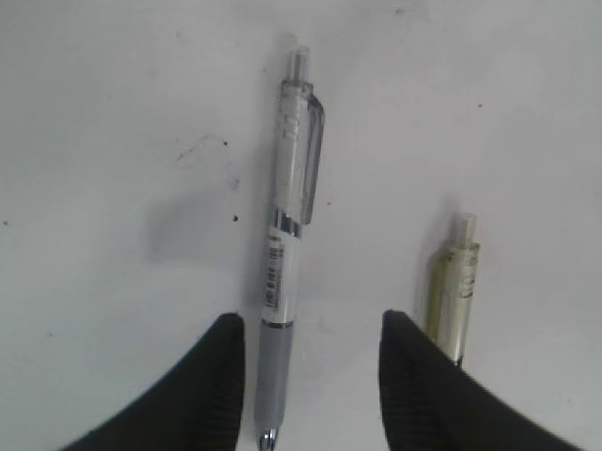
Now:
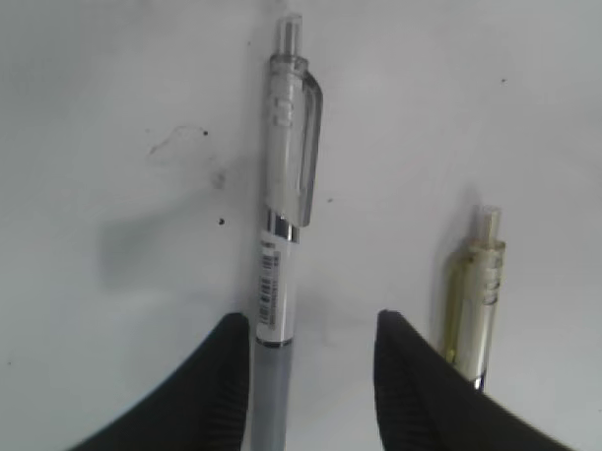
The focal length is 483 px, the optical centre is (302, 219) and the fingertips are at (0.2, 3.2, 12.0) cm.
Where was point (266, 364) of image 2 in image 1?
[269, 344]
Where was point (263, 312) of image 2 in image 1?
[269, 297]
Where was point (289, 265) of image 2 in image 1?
[293, 257]
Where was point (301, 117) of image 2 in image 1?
[305, 132]
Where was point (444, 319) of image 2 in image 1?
[427, 311]
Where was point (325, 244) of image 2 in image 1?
[324, 241]
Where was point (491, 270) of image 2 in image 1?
[467, 267]
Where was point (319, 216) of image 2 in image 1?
[320, 216]
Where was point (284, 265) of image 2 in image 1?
[288, 256]
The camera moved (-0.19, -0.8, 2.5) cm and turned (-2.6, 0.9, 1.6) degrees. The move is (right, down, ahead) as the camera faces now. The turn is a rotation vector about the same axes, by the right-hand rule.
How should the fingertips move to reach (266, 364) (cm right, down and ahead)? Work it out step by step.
Same point in image 1: (269, 344)
Lens distortion: small
With the camera's turn undone = (269, 344) rotated by (2.6, -0.9, -1.6) degrees = (265, 322)
Disparity in y = 322 - 364 = -42 px
Pixels from centre = 322 - 219 = 103 px
Depth = (focal length * move down - pixels from centre * move ahead) / disparity = (483 * (-0.8) - 103 * 2.5) / (-42) = (-386.4 - 257.5) / (-42) = -643.9 / (-42) = 15.3 cm
Right of the camera = (x - centre x) * depth / focal length = (266 - 302) * 15.3 / 483 = -1.1 cm
Down from the camera = (y - centre y) * depth / focal length = (364 - 219) * 15.3 / 483 = 4.6 cm
From the fingertips = (right, down, depth) - fingertips = (-1.1, 4.6, 15.3) - (0.2, 3.2, 12.0) = (-1.3, 1.4, 3.3) cm
Between the fingers? no
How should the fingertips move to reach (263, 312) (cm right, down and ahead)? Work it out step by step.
Same point in image 1: (269, 297)
Lens distortion: small
With the camera's turn undone = (269, 297) rotated by (2.6, -0.9, -1.6) degrees = (263, 276)
Disparity in y = 276 - 312 = -36 px
Pixels from centre = 276 - 219 = 57 px
Depth = (focal length * move down - pixels from centre * move ahead) / disparity = (483 * (-0.8) - 57 * 2.5) / (-36) = (-386.4 - 142.5) / (-36) = -528.9 / (-36) = 14.7 cm
Right of the camera = (x - centre x) * depth / focal length = (263 - 302) * 14.7 / 483 = -1.2 cm
Down from the camera = (y - centre y) * depth / focal length = (312 - 219) * 14.7 / 483 = 2.8 cm
From the fingertips = (right, down, depth) - fingertips = (-1.2, 2.8, 14.7) - (0.2, 3.2, 12.0) = (-1.4, -0.4, 2.7) cm
Between the fingers? no
